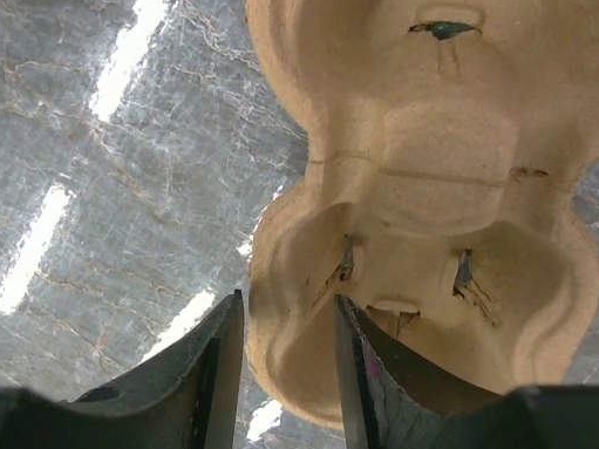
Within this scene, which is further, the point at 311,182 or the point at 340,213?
the point at 340,213

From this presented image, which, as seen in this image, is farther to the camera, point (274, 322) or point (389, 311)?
point (389, 311)

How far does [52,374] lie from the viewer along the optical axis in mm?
265

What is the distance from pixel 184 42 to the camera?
6.56 inches

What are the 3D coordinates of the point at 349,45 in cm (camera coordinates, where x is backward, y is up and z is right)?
(-12.8, 4.9, 1.4)

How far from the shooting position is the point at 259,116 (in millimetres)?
175

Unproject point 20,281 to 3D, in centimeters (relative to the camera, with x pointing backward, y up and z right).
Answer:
(-23.4, -3.0, -14.6)

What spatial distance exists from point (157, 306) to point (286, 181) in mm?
98

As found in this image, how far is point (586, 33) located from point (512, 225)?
51 mm

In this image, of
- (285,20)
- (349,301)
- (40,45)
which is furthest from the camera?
(40,45)

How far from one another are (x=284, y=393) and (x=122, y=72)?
134mm

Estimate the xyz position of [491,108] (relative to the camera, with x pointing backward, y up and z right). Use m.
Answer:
(-0.115, 0.029, 0.048)

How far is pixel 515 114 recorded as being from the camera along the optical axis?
115 mm

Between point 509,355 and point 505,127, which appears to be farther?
point 509,355

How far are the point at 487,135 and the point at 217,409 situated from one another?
0.092 m

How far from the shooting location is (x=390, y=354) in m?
0.093

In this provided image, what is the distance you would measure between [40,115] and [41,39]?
0.031 metres

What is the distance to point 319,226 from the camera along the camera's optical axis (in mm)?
144

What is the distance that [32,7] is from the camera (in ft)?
0.555

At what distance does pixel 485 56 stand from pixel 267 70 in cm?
6.1

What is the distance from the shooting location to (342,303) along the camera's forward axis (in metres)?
0.134

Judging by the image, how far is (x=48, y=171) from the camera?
7.90 inches

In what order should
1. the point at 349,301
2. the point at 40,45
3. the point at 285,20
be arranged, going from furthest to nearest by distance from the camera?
the point at 40,45 > the point at 349,301 > the point at 285,20
